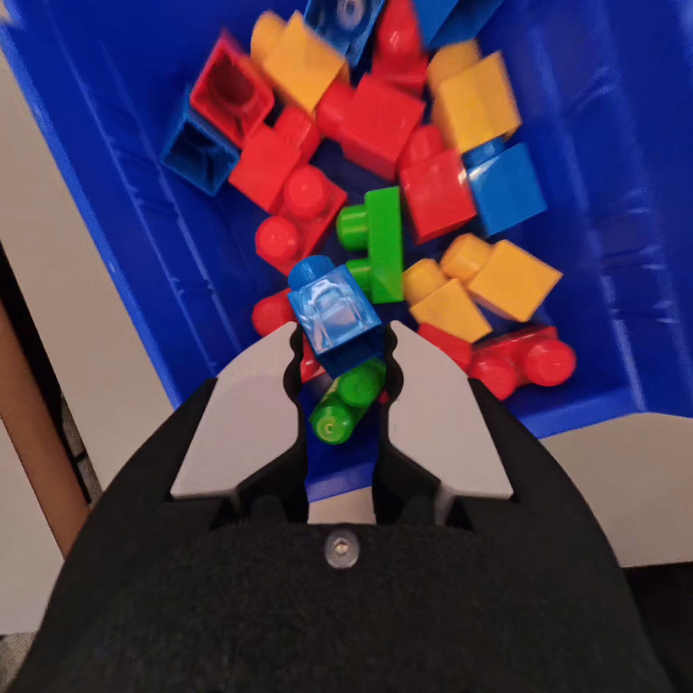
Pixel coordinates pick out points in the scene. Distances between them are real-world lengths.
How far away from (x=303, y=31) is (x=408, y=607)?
0.781ft

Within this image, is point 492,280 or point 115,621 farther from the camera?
point 492,280

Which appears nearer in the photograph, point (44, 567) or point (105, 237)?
point (105, 237)

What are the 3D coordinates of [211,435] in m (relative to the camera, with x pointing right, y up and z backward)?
(-0.034, -0.022, -0.073)

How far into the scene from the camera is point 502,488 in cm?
6.2

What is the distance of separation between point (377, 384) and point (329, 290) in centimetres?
7.7

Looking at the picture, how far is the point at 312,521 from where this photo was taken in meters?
0.247

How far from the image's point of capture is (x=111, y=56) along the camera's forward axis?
0.156 m

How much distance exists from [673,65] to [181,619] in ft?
0.602

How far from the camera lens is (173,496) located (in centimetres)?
6.1

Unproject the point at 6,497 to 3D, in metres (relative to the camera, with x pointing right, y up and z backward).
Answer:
(-0.299, -0.133, -0.255)

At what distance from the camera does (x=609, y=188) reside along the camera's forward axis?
12.3 centimetres

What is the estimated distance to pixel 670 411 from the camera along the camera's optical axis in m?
0.134

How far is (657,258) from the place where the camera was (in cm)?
11.5

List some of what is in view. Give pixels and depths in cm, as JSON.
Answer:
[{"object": "green two-stud block", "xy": [378, 247], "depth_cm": 16.9}, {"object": "blue one-stud block", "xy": [332, 313], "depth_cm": 12.5}, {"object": "blue bin", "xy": [112, 195], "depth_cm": 13.2}]

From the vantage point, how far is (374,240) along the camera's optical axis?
0.169 metres

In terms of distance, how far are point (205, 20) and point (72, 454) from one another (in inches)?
14.62

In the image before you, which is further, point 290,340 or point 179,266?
point 179,266
